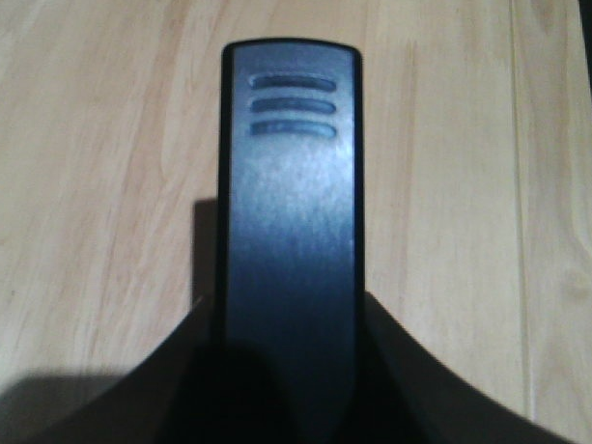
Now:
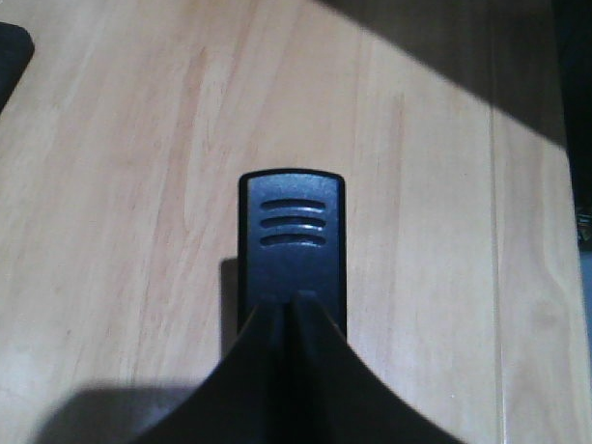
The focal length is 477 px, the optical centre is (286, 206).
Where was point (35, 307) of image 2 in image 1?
out of view
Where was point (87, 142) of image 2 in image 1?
[47, 74]
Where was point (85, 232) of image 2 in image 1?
[39, 176]
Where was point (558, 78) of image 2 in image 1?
[582, 36]
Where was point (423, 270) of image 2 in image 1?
[439, 234]
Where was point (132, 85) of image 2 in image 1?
[104, 14]
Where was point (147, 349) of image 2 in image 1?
[110, 315]
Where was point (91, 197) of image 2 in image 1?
[48, 136]
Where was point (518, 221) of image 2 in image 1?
[543, 184]
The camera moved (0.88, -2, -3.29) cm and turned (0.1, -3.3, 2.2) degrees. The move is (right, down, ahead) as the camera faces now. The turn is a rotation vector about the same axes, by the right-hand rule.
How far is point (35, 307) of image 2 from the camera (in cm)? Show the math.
Same point in image 1: out of view, so can't triangulate
Depth ≈ 21.1 cm
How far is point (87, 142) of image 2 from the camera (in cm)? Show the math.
Same point in image 1: (47, 74)
Lens distortion: small
Corrected for the turn = (47, 74) rotated by (-0.1, 3.3, -2.2) degrees = (76, 87)
Shift in y = 87 − 142 = -55 px
Pixels from centre = 87 − 206 = -119 px
Depth = (focal length × move down − pixels from centre × move ahead) ÷ shift = (477 × (-2) − (-119) × (-3.29)) ÷ (-55) = (-954 − 391.51) ÷ (-55) = -1345.51 ÷ (-55) = 24.5 cm
